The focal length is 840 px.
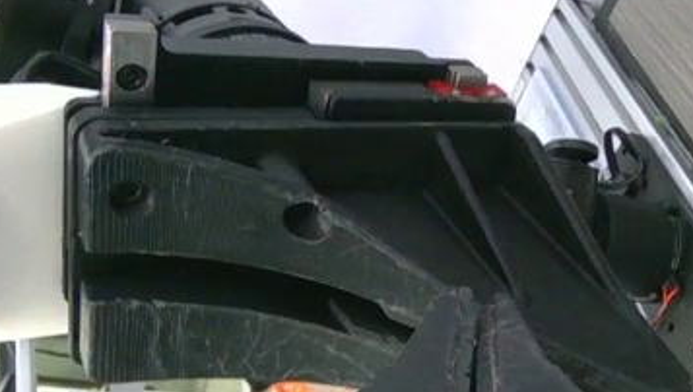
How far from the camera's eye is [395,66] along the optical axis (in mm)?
199

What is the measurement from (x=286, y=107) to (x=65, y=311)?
0.212 feet

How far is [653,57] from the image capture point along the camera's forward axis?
597mm

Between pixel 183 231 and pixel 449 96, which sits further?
pixel 449 96

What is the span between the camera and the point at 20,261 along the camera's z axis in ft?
0.619

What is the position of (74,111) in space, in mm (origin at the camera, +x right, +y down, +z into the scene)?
(-54, -17, 181)

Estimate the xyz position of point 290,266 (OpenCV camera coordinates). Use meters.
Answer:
(-0.010, 0.014, 0.169)

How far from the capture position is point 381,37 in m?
0.767

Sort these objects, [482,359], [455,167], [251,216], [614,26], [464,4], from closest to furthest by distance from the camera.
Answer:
[482,359] → [251,216] → [455,167] → [614,26] → [464,4]

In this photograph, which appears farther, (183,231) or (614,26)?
(614,26)

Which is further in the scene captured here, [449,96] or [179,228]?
[449,96]

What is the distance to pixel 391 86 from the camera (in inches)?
7.57

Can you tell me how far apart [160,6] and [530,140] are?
0.375 feet

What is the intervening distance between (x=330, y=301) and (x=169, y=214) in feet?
0.119

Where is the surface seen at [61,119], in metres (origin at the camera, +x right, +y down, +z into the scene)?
(-0.056, -0.015, 0.182)

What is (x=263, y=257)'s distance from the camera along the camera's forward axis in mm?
169

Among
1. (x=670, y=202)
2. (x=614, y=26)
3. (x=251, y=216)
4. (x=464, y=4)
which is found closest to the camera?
(x=251, y=216)

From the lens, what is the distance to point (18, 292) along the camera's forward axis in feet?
0.625

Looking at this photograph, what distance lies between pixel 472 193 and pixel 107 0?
11.7 cm

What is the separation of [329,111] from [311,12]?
58.1cm

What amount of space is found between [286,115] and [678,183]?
0.415m

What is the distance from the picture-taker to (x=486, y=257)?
17.7 cm

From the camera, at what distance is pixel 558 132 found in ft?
2.327
